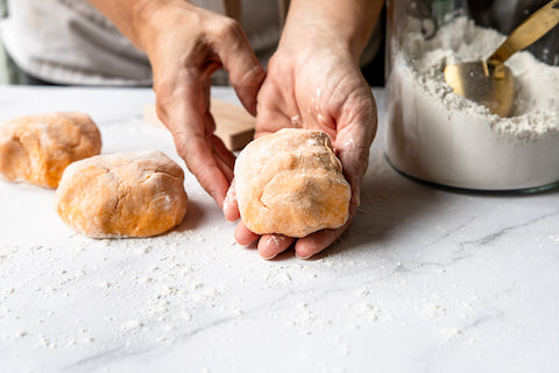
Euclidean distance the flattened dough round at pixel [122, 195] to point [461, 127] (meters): 0.26
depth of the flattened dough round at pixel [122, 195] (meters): 0.64
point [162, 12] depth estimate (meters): 0.77
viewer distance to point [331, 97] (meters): 0.68
